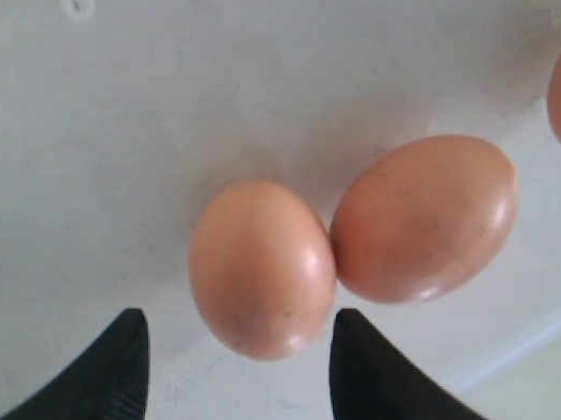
1. How far from the camera would you say the brown egg near [426, 217] is in inches? A rough figure will do. Just the number.
6
2. how much do we shift the wrist sideways to center the fingers on the brown egg near [426, 217]
I need it in inches. A rough figure will do.
2 right
